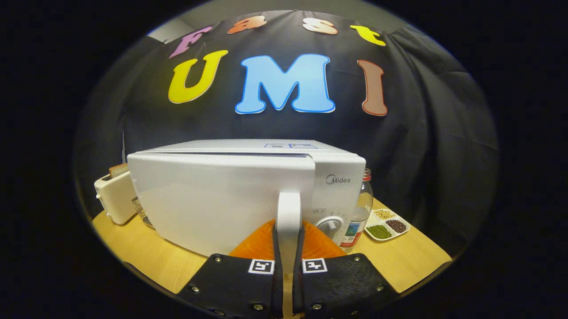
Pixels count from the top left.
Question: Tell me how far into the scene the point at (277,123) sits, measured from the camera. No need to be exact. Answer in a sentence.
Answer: I'd say 19 inches.

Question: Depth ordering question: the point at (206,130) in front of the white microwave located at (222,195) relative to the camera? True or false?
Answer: False.

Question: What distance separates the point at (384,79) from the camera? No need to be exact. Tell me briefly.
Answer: Depth: 17 inches.

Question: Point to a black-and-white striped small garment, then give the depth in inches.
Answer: I can't find the black-and-white striped small garment in this picture.

